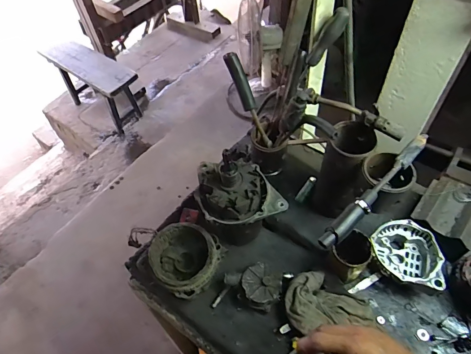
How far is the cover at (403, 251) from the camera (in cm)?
69.4
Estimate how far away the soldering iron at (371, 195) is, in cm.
56.2
